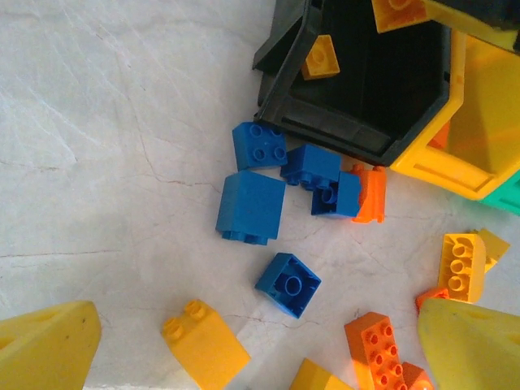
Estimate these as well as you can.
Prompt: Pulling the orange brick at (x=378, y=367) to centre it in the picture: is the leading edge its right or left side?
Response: Left

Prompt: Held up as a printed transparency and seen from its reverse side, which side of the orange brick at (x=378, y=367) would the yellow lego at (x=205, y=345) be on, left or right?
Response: Right

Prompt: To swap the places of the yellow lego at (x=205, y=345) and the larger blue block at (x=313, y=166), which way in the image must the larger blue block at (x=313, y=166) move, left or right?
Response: Left

